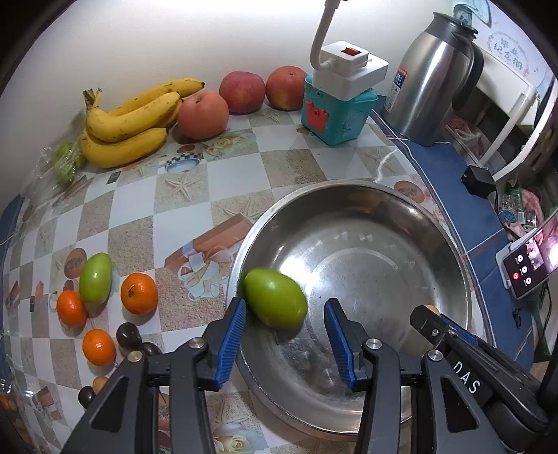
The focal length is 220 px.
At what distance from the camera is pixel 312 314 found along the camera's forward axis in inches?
7.00

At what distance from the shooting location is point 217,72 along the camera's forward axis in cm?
27.4

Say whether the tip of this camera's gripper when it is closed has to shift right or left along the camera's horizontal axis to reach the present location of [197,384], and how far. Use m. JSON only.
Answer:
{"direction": "left", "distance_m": 0.028}

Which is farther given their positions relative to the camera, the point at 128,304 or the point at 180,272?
the point at 180,272

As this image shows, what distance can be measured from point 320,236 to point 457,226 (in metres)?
0.217

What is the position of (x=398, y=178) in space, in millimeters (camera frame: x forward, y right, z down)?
(255, 160, -92)

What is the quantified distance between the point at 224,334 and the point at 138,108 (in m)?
0.307

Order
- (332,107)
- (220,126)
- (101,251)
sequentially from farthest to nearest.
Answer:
(220,126) → (332,107) → (101,251)

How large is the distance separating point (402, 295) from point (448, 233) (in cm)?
12.6

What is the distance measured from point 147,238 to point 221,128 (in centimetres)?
17.4

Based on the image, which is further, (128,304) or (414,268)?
(414,268)

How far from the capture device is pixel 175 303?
172mm

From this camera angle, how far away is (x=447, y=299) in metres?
0.174

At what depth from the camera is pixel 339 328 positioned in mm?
90

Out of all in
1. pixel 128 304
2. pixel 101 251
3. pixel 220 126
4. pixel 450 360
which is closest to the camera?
pixel 450 360

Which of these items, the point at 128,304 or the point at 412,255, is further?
the point at 412,255

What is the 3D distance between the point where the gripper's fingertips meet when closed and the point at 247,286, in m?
0.032

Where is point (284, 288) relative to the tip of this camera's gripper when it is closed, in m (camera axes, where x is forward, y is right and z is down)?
(0.015, 0.001, -0.005)

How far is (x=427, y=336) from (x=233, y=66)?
45.4cm

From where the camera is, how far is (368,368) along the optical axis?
6.5 cm

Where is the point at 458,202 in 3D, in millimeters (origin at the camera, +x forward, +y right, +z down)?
(255, 285, -71)

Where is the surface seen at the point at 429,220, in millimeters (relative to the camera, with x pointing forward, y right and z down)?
(190, 157, -28)

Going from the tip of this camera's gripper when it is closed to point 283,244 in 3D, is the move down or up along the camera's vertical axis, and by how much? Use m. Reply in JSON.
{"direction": "up", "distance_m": 0.036}

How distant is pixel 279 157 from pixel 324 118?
0.262 ft

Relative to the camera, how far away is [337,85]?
17.2 centimetres

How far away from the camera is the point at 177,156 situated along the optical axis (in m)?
0.242

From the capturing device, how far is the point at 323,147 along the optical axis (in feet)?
0.874
